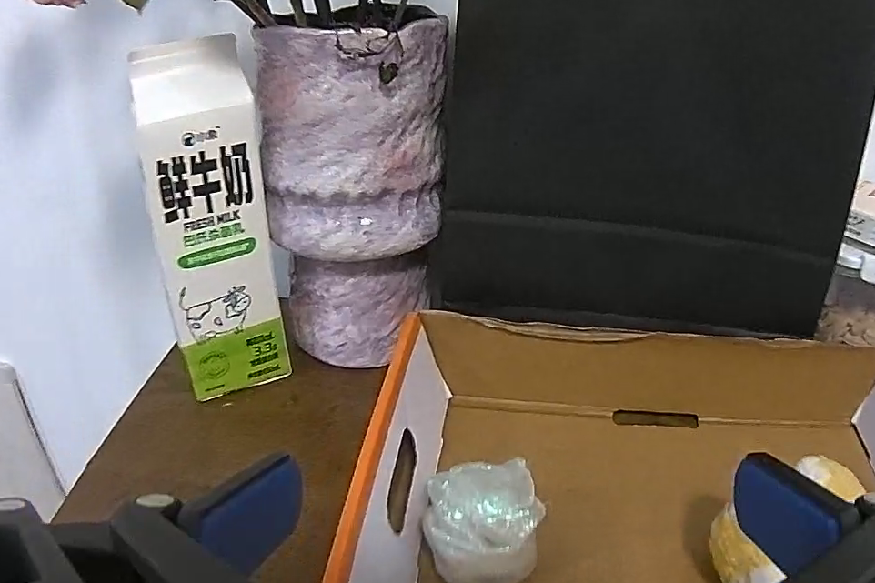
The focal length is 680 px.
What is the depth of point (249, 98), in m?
0.360
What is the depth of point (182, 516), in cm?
9.7
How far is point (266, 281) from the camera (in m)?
0.415
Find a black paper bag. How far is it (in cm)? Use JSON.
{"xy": [660, 102], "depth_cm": 37.2}
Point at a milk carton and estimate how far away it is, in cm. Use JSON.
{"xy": [191, 94], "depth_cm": 34.7}
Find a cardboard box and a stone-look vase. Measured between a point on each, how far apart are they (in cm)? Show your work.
Cardboard box: at (630, 430), depth ≈ 43.0 cm
Stone-look vase: at (347, 102), depth ≈ 36.6 cm
Offset in the image plane ≈ 26.0 cm
Depth offset = 43.0 − 36.6 = 6.4 cm
Distance = √(offset in the image plane² + depth offset²) = √(26.0² + 6.4²) = 26.8 cm
